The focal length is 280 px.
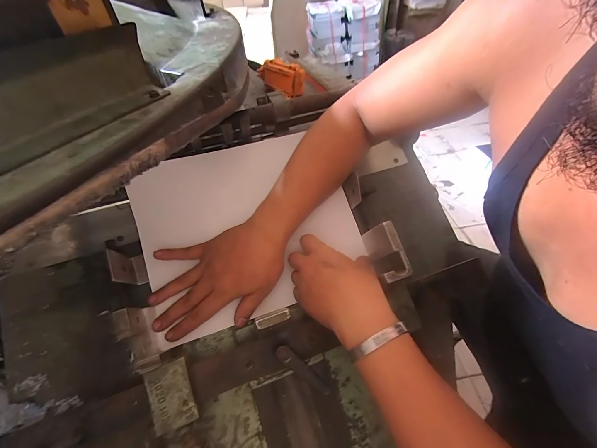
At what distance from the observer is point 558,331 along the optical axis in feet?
0.64

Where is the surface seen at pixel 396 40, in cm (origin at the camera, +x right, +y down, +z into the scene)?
(70.1, -132.0, 202.6)

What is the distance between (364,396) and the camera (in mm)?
371

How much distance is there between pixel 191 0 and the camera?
0.49m

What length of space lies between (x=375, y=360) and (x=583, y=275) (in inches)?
6.45

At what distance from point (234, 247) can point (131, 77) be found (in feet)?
0.66

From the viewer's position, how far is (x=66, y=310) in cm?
35.1

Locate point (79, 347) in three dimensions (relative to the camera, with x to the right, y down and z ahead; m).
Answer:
(-0.269, 0.152, 0.347)

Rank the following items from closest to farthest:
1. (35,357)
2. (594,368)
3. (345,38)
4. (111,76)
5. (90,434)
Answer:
(594,368) < (111,76) < (90,434) < (35,357) < (345,38)

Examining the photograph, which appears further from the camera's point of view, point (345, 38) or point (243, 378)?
point (345, 38)

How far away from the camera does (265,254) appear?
354 millimetres

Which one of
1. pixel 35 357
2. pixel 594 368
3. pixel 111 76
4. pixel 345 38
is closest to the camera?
pixel 594 368

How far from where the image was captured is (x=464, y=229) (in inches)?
48.02

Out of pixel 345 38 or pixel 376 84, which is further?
pixel 345 38

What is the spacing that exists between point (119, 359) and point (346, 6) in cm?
217.3

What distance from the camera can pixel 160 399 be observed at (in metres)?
0.30

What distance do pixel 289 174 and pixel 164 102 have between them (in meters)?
0.17

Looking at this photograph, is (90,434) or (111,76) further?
(90,434)

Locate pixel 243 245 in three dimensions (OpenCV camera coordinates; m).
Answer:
(-0.067, 0.026, 0.349)

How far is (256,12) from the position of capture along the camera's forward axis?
1.60 m

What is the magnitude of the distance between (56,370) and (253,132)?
1.308ft

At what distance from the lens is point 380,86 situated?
1.138 feet

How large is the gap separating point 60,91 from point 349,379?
0.42 metres
